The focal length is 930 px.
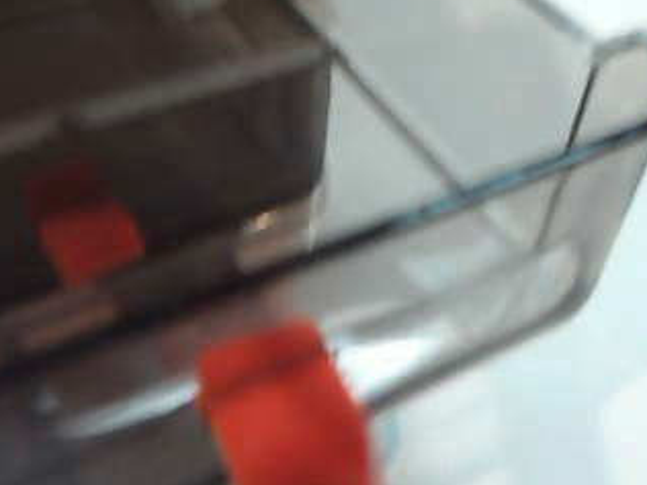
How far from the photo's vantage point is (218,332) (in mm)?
96

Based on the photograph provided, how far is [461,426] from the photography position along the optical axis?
19.0cm

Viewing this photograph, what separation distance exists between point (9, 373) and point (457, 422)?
11.7cm

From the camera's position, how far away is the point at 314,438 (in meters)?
0.095

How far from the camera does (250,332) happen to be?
0.322ft

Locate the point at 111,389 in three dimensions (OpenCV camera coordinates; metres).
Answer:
(-0.021, 0.015, 0.096)

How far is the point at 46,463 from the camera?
10.0cm

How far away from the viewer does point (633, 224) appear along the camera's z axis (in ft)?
0.765

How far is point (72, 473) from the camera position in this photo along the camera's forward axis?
0.338 feet

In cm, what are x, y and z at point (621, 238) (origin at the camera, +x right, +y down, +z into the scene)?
(7.5, -0.1, 22.9)

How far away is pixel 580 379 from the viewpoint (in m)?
0.199

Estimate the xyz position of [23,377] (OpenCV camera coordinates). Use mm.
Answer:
(-28, 12, 91)

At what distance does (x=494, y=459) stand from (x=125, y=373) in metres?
0.108

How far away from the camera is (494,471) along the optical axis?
18.3cm
